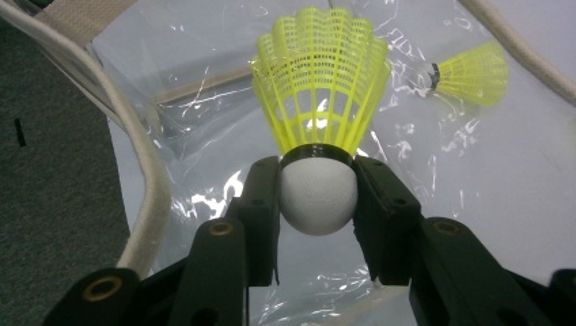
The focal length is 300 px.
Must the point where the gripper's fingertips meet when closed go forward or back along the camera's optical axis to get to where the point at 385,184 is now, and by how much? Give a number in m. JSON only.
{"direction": "back", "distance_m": 0.026}

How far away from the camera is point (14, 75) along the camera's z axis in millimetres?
999

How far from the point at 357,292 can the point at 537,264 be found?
0.184 m

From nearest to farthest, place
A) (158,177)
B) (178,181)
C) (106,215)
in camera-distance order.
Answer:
(158,177)
(178,181)
(106,215)

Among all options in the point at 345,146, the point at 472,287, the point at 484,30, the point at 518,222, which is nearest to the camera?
the point at 472,287

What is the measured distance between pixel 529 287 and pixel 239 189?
22.6 centimetres

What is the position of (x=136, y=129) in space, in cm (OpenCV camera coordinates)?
(-4.5, -1.0, 8.8)

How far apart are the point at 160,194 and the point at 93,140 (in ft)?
3.544

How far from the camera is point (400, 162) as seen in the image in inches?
11.51

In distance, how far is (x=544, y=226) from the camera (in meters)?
0.291

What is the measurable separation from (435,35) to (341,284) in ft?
0.945

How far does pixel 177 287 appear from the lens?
0.068 meters

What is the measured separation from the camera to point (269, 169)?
0.102m

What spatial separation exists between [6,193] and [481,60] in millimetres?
1249

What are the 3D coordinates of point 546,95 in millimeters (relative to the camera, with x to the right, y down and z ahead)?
(290, -76, 329)

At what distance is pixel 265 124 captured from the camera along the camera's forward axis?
0.285 meters

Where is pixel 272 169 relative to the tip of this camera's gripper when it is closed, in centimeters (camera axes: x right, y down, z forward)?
(-1.5, -0.5, -1.2)

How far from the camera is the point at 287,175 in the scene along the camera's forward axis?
0.097m

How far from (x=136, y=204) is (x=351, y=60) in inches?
9.27

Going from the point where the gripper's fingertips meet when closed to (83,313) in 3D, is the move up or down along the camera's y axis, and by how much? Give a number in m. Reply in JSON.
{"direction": "down", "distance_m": 0.019}

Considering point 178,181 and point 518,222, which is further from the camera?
point 518,222

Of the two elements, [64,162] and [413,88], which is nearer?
[413,88]

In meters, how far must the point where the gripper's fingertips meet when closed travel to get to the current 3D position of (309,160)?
0.020

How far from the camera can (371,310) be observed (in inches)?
10.07

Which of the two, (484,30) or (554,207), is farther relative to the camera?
(484,30)

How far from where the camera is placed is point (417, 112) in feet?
1.009

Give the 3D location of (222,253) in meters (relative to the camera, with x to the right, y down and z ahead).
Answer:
(-0.014, 0.019, 0.064)
